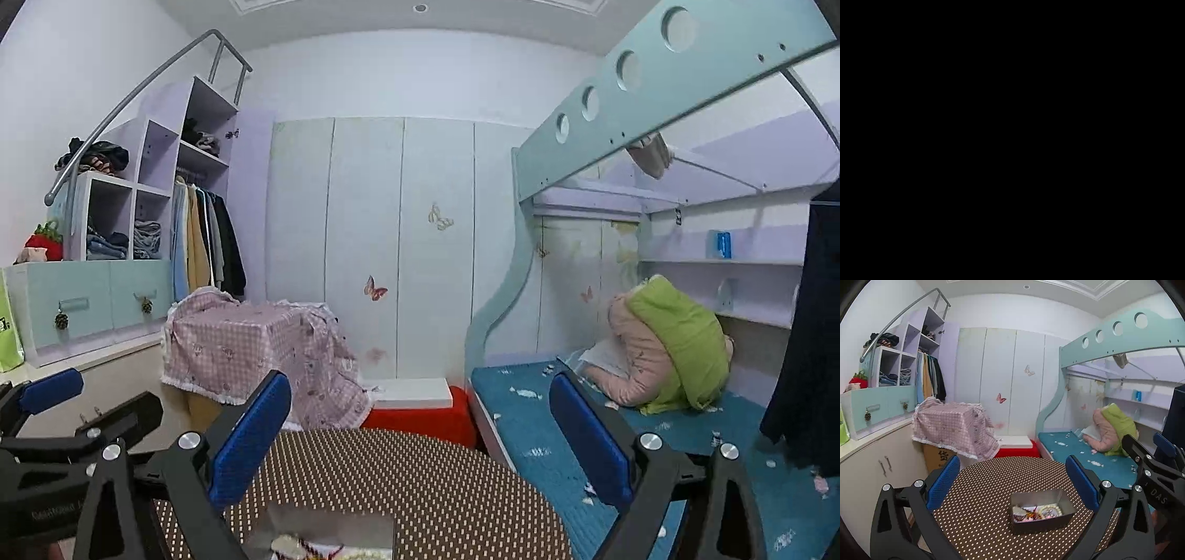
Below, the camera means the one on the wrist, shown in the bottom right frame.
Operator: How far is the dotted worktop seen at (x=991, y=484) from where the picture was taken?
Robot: The depth is 15.8 in.
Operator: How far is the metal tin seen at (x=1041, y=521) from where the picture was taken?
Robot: The depth is 8.0 in.
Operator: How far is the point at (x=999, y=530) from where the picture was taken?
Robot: The depth is 9.0 in.
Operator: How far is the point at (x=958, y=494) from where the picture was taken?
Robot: The depth is 13.1 in.
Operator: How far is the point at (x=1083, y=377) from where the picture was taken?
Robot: The depth is 65.5 in.
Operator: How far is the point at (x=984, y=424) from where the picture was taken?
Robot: The depth is 54.4 in.
